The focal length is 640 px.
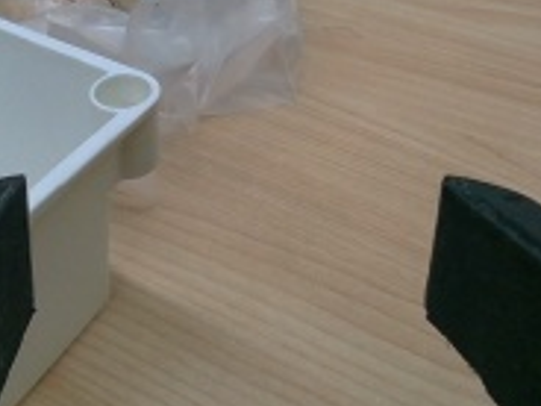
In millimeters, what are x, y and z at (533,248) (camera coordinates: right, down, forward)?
(32, 6, 85)

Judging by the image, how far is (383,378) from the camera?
211mm

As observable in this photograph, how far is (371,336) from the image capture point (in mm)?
220

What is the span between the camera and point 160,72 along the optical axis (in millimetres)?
251

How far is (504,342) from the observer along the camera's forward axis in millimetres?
90

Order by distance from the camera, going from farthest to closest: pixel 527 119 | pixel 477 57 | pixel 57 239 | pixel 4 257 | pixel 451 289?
pixel 477 57
pixel 527 119
pixel 57 239
pixel 451 289
pixel 4 257

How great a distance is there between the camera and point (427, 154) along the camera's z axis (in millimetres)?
286

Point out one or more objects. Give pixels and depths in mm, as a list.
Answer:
- white tray (39, 101): 191 mm

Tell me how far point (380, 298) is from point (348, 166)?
6.7 cm

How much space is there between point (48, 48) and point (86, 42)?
0.250ft

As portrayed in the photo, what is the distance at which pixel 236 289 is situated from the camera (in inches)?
8.97

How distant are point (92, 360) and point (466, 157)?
17.8 centimetres

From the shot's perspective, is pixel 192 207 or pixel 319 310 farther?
pixel 192 207

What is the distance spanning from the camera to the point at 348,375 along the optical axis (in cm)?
21.0

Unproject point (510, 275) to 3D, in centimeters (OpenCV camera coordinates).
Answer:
(3.0, 0.9, 8.8)

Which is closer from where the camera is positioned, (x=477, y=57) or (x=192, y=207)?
(x=192, y=207)

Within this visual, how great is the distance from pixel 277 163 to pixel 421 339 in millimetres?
93

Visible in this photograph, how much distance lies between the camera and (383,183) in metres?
0.272
